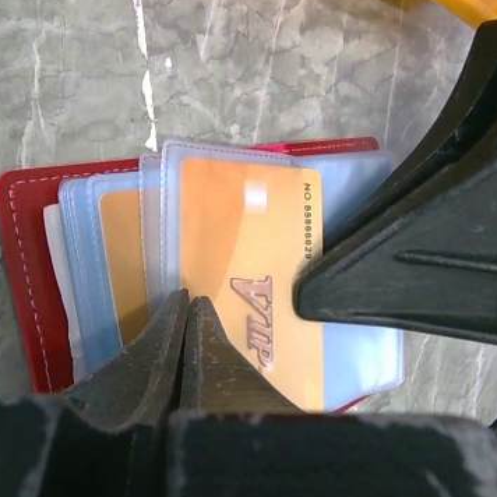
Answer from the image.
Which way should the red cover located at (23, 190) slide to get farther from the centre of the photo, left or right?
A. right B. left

B

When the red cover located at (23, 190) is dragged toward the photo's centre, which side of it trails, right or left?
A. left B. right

A

